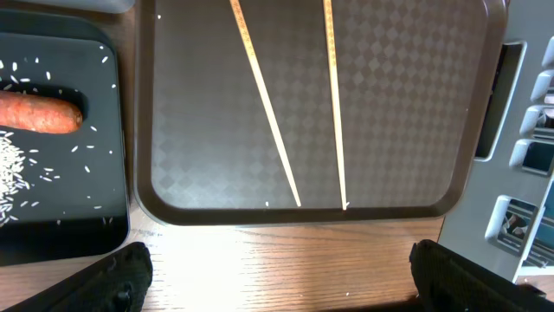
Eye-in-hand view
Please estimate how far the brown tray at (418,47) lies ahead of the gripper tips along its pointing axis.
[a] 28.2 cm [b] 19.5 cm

[a] 28.2 cm

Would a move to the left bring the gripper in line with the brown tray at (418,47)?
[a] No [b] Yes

[a] No

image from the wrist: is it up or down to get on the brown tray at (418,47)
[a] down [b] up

[b] up

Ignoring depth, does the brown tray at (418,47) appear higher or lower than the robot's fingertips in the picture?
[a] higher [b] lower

[a] higher

